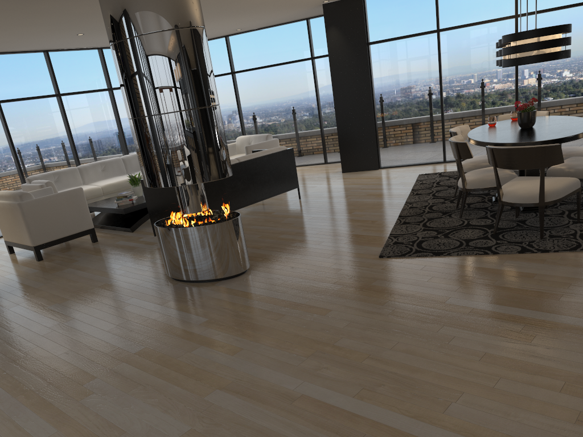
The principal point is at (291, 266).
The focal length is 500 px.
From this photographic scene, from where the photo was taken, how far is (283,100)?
10.2m

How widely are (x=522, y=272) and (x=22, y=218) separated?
217 inches

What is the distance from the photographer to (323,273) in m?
4.32

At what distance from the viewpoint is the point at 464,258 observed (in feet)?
13.6

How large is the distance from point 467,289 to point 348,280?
3.06ft

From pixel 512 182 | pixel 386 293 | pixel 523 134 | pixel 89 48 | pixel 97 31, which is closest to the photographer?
pixel 386 293

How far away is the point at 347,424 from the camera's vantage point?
2360 millimetres

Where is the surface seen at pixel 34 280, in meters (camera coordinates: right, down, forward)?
(-2.78, 0.15, 5.44)

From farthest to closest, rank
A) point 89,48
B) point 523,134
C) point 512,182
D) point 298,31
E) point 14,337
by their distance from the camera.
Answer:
point 298,31 > point 89,48 > point 523,134 > point 512,182 > point 14,337

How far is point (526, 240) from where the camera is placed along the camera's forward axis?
4.27 meters

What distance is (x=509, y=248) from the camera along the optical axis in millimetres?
4150

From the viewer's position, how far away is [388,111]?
844 centimetres

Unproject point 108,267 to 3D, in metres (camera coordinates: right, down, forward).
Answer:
(-2.01, 0.01, 5.51)

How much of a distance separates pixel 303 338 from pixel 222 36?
8.62 m

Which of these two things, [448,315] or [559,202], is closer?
[448,315]

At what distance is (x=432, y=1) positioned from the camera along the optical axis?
7648 mm

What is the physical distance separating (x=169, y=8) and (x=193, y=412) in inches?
117

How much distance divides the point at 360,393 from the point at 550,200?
8.86 ft

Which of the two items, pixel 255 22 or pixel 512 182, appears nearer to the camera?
pixel 512 182

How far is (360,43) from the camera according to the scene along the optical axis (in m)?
8.09

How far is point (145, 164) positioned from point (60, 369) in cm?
188

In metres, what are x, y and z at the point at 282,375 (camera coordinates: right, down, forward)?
(-0.05, 0.62, 2.85)

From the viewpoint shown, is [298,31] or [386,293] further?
[298,31]
